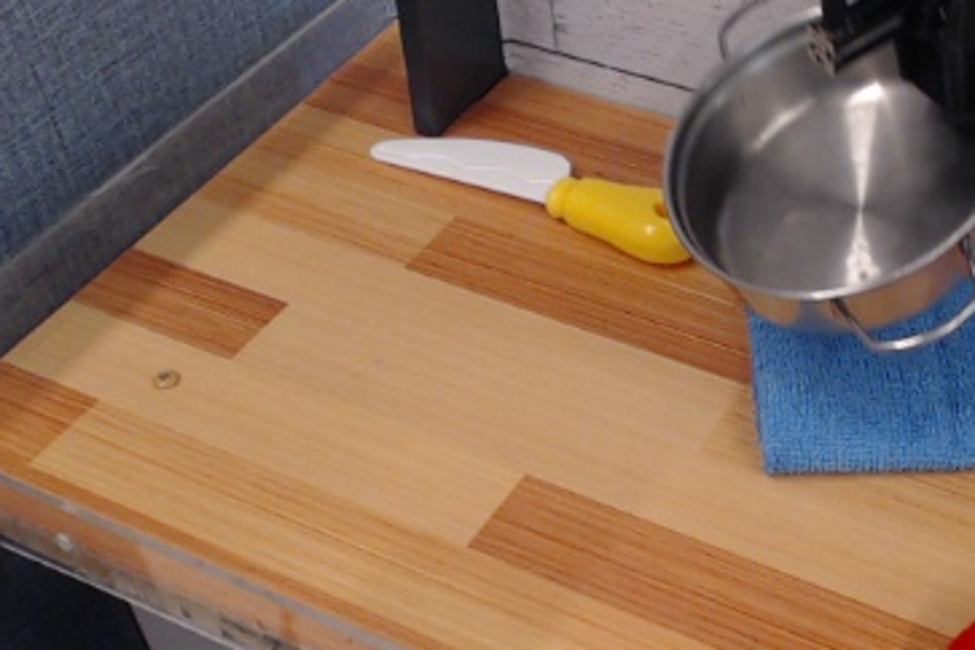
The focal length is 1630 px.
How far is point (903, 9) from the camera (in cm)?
41.7
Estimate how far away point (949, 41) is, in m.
0.42
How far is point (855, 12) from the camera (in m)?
0.41
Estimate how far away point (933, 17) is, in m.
0.42
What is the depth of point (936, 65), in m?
0.45
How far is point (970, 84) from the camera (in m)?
0.44
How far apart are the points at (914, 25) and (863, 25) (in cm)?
2.0
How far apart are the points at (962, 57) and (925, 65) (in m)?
0.02
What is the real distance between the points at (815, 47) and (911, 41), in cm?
4.6
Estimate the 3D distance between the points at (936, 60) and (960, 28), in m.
0.03
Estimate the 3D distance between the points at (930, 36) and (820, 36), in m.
0.03
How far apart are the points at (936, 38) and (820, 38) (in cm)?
3.4
